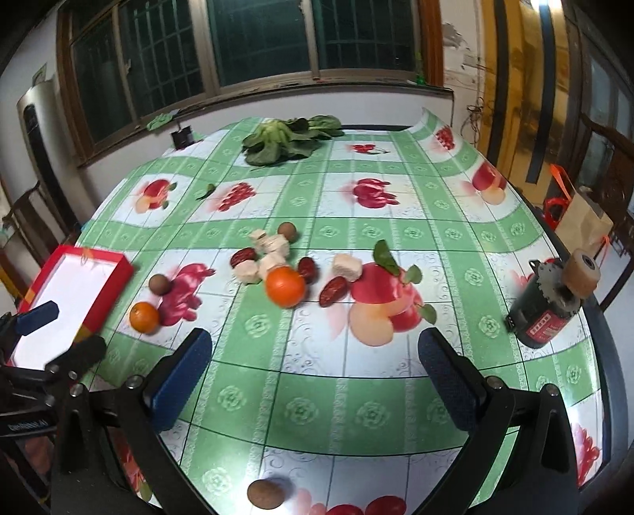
Question: How far into the scene is the spot at pixel (316, 313), counting from the camera (cm)?
Answer: 19.8 centimeters

Question: How far back from the lens is the spot at pixel (138, 419) (cm)?
Answer: 4.3 centimeters

Question: I'm trying to figure out how much farther back the spot at pixel (487, 138) is than the spot at pixel (447, 319). Any idea (cm)?
Answer: 83.3 centimeters

Question: What's the spatial distance between the spot at pixel (138, 419) and the spot at pixel (447, 319) (cm)?
Answer: 20.7 centimeters

Question: Measure how far the spot at pixel (176, 431) and the spot at pixel (487, 138) are from each other. Measure in cm.
Answer: 164.3 centimeters

Question: Find the depth of the spot at pixel (387, 73). Measure in cm.
Answer: 101.5 centimeters

